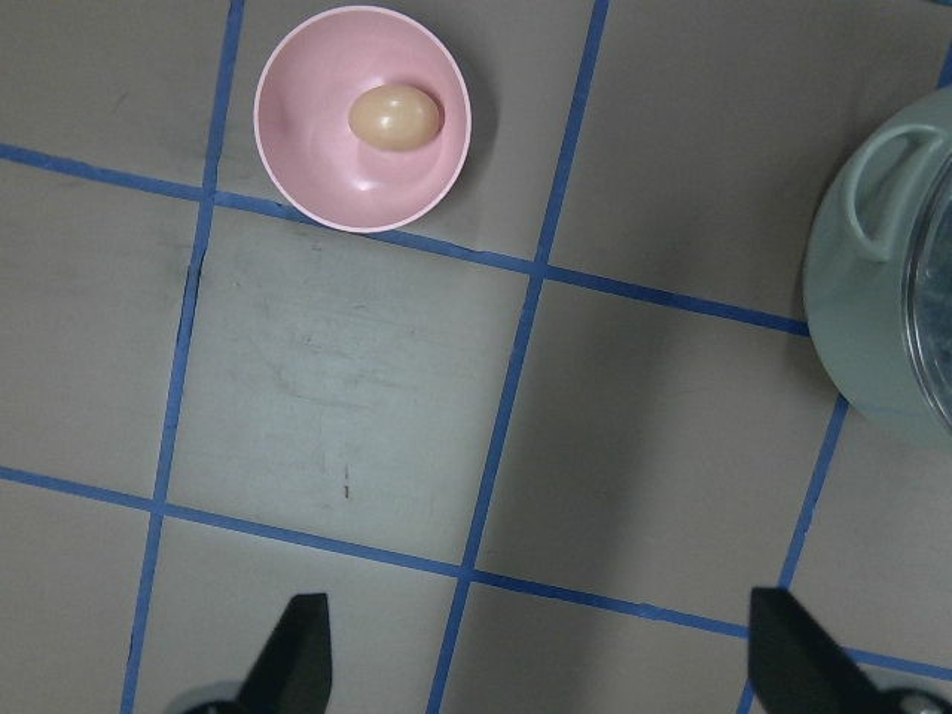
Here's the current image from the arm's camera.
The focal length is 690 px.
From the camera's view, which of the two is not the leftmost: the egg at x=394, y=118 or the lid?

the lid

In a right-to-left scan of the image, is the lid met after or before the midpoint?

before

